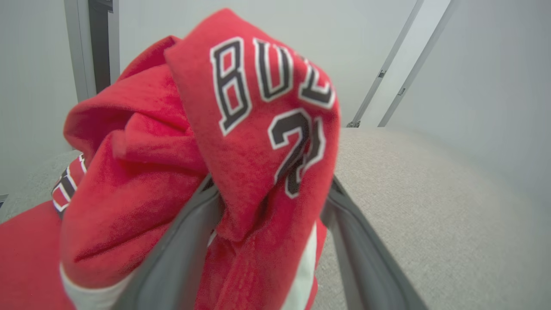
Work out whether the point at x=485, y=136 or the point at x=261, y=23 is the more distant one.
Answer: the point at x=485, y=136
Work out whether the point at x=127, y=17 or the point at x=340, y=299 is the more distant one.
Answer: the point at x=127, y=17
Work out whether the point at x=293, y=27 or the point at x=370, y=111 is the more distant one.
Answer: the point at x=370, y=111
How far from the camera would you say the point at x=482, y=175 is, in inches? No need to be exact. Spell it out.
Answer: twenty inches
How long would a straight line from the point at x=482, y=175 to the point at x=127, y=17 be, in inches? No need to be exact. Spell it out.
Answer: thirty-five inches
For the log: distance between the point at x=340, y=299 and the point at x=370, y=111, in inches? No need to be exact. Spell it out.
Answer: forty-four inches
